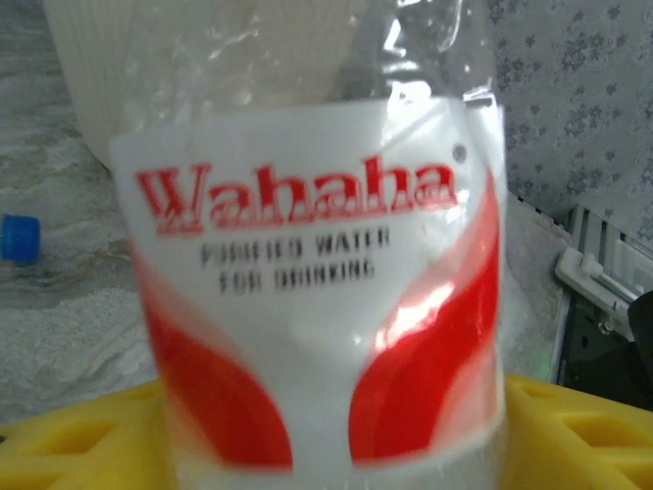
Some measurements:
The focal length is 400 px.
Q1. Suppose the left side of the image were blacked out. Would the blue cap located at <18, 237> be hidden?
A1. Yes

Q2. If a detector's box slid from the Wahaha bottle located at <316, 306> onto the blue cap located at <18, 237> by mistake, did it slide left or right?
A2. Left

